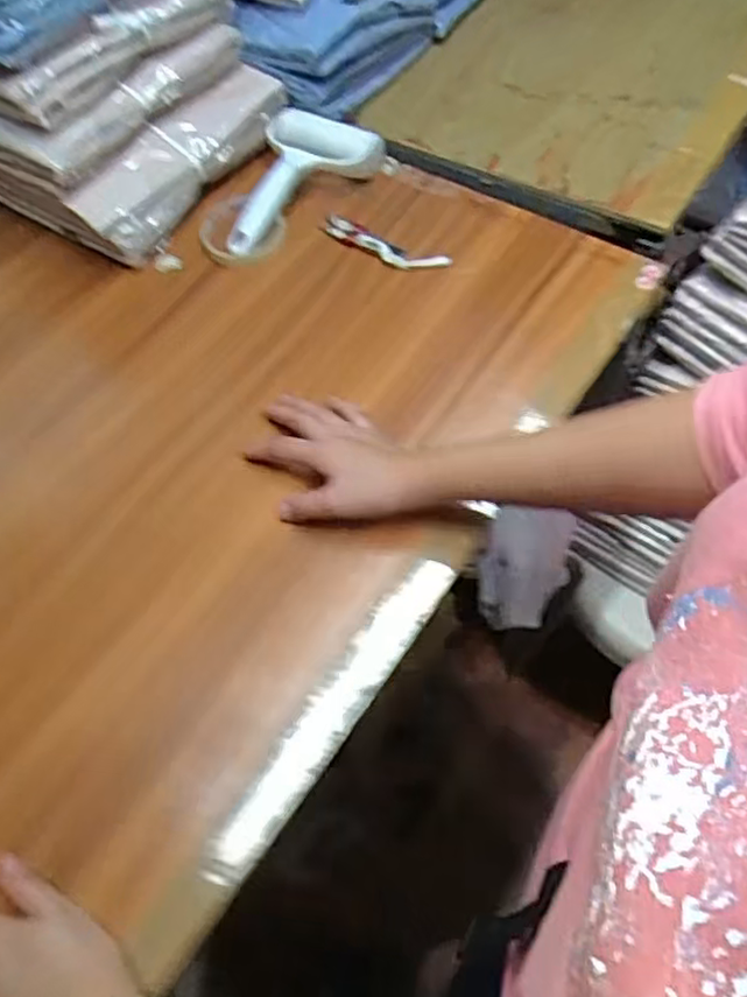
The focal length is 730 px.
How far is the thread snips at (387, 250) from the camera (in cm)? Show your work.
Edges: (325, 222), (448, 267)
Real span ≈ 12.3 cm
Apparent span = sqrt((448 - 325)^2 + (267 - 222)^2) = 131 px
Distance from the camera = focal length * real span / apparent span = 730 * 12.3 / 131 = 68.5 cm
